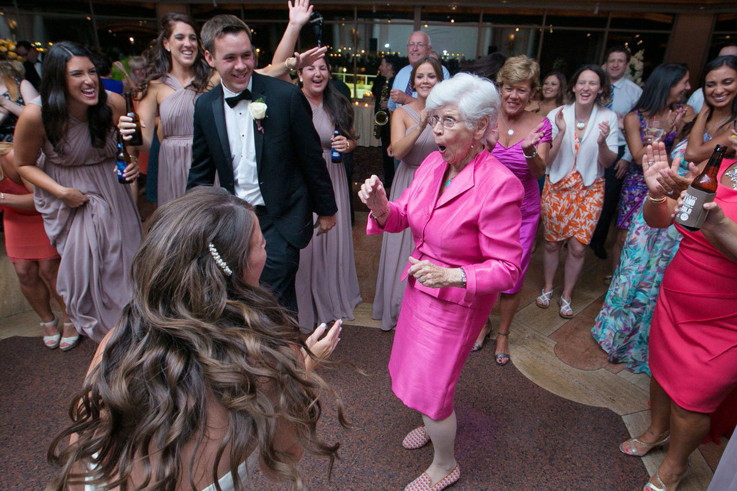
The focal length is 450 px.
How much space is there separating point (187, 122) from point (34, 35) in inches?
367

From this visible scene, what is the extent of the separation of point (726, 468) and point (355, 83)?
34.5 feet

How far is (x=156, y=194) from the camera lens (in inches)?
140

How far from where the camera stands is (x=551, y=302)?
3831mm

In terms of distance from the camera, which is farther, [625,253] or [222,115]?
[625,253]

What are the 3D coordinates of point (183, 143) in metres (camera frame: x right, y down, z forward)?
(-1.36, -0.76, 3.34)

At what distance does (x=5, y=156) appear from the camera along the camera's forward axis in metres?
3.01

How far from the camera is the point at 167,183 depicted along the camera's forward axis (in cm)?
347

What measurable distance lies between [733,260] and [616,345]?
1508 millimetres

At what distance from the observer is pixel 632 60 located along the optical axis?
18.4 feet

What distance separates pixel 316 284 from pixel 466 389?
1.29 metres

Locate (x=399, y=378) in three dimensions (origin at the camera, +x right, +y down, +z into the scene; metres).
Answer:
(0.14, 0.59, 1.99)

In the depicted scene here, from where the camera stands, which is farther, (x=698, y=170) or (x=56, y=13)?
(x=56, y=13)

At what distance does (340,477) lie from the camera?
2.22 metres

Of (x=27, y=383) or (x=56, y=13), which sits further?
(x=56, y=13)

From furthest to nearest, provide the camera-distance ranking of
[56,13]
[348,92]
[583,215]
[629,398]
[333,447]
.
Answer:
1. [56,13]
2. [348,92]
3. [583,215]
4. [629,398]
5. [333,447]

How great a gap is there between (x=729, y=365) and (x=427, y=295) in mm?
1274

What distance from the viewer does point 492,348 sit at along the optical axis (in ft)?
10.6

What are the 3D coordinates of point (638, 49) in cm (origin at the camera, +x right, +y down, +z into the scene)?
(576, -417, 937)

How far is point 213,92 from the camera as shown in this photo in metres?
2.48

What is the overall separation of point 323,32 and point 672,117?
885 centimetres

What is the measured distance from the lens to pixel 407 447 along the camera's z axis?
238 cm

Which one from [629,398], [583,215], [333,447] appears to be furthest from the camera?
[583,215]
